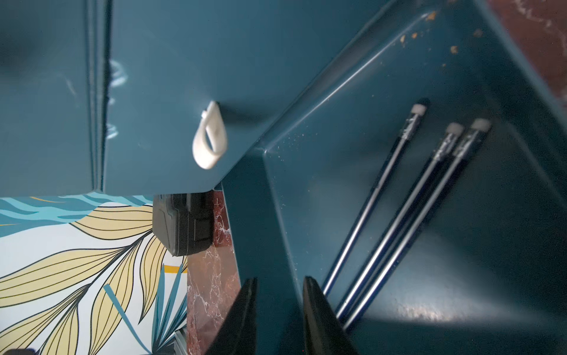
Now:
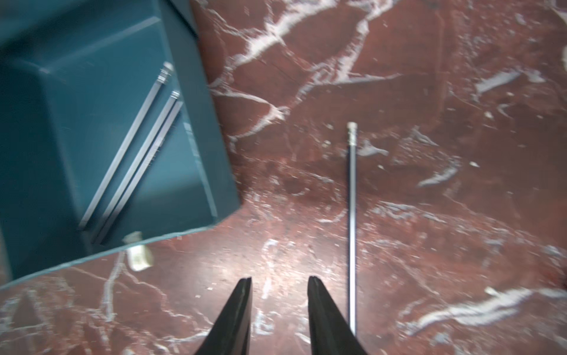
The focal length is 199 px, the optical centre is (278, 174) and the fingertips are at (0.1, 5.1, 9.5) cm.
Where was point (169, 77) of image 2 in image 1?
[416, 126]
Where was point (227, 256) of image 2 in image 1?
out of view
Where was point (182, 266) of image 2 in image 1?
out of view
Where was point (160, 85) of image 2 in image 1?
[403, 143]
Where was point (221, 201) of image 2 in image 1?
out of view
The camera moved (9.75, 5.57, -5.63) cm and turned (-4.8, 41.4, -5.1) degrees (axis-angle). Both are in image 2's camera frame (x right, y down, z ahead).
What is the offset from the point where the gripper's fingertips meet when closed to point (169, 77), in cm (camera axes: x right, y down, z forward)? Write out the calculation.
Same point in image 1: (416, 126)
Lens distortion: small
Corrected for the turn = (416, 126) rotated by (4.8, -41.4, 5.1) degrees = (259, 122)
Disparity in x = 259 - 169 = 90 px
Pixels from centre = 259 - 278 = -19 px
Depth = (focal length · move right - pixels from centre · move ahead) / disparity = (199 · 9.75 - (-19) · (-5.63)) / 90 = (1940.25 - 106.97) / 90 = 1833.28 / 90 = 20.4 cm
Right of the camera ≈ -11.2 cm
Down from the camera ≈ -9.3 cm
From the fingertips = (right, down, depth) - fingertips = (-11.2, -9.3, 20.4) - (0.1, 5.1, 9.5) = (-11.3, -14.4, 10.9) cm
Between the fingers? no
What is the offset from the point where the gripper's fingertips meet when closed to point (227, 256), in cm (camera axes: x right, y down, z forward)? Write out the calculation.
Same point in image 1: out of view, so can't triangulate
Depth by eye ≈ 19.9 cm
Right of the camera ≈ -5.1 cm
Down from the camera ≈ 7.6 cm
From the fingertips = (right, down, depth) - fingertips = (-5.1, 7.6, 19.9) - (0.1, 5.1, 9.5) = (-5.2, 2.5, 10.4) cm
Between the fingers? no
